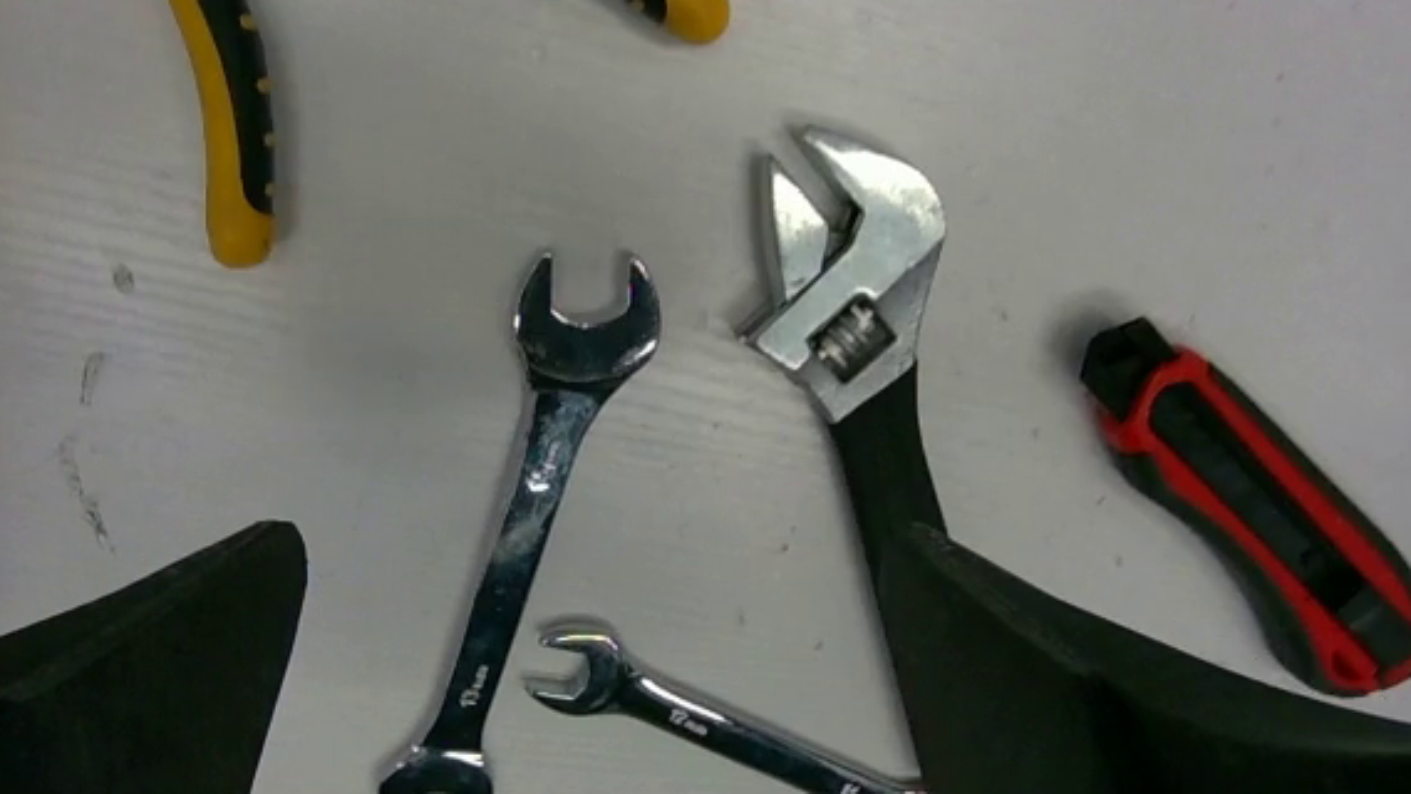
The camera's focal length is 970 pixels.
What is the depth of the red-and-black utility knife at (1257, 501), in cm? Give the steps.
Physical span ≈ 3.0 cm
Edges: (1210, 541), (1307, 459)
Span in pixels = √((1307 - 1210)² + (541 - 459)²) = 127 px
Distance = focal length × physical span / span in pixels = 970 × 3.0 / 127 = 22.9 cm
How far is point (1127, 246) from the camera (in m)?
0.222
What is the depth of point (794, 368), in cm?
20.8
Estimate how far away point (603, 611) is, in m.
0.234
